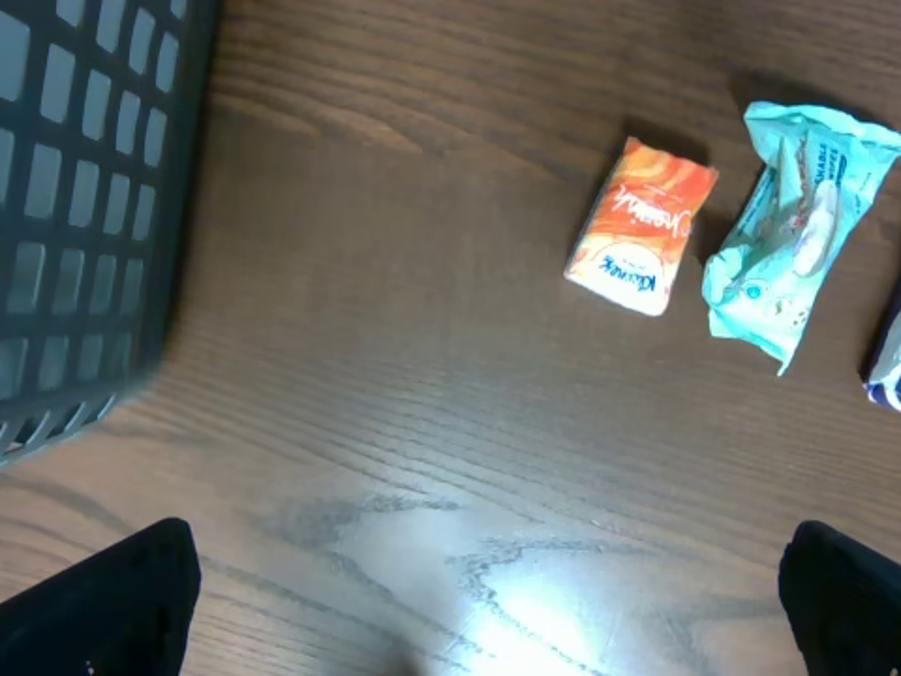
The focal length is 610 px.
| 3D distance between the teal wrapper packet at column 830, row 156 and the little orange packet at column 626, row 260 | 0.100 metres. |
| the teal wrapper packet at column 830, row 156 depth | 0.270 metres. |
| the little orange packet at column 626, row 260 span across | 0.045 metres. |
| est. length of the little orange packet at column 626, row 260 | 0.072 metres. |
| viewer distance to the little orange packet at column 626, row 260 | 0.286 metres. |
